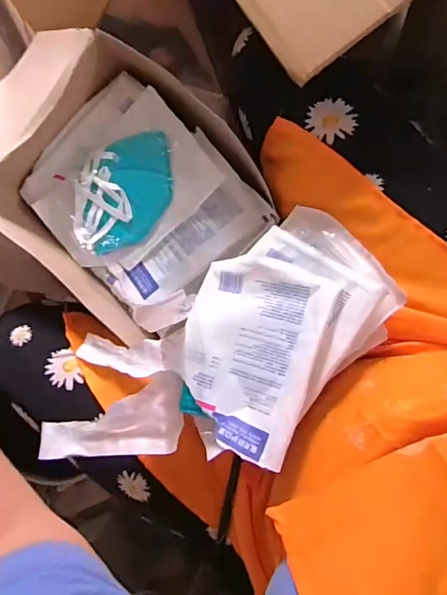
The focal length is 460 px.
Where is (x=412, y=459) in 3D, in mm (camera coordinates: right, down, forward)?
(117, 101, 284)

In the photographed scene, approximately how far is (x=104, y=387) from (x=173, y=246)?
162 mm

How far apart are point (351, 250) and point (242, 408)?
16.4cm

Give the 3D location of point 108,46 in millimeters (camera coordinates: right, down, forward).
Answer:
(-115, -252, 459)

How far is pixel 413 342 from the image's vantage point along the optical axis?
39.2 centimetres

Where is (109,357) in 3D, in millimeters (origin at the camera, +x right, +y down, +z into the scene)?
(-113, 60, 456)

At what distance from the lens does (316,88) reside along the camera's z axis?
0.467 m

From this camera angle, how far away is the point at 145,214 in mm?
490

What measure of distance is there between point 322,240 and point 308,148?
0.085m

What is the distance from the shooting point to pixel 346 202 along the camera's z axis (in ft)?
1.338

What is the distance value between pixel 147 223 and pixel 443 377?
1.047ft

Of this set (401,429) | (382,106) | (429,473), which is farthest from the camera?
(382,106)

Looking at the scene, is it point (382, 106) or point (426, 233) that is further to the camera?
point (382, 106)

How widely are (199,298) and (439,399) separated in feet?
0.697

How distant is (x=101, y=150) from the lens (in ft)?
1.623

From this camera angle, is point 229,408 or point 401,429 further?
point 229,408

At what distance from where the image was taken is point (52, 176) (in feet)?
1.703

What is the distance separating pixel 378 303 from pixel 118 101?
13.55 inches

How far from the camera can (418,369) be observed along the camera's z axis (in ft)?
1.214

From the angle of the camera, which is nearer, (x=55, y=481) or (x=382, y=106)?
(x=382, y=106)

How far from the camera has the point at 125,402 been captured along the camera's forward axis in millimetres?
416

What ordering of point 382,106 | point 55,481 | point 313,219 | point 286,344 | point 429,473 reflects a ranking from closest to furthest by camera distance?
1. point 429,473
2. point 286,344
3. point 313,219
4. point 382,106
5. point 55,481

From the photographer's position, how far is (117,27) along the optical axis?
0.950m
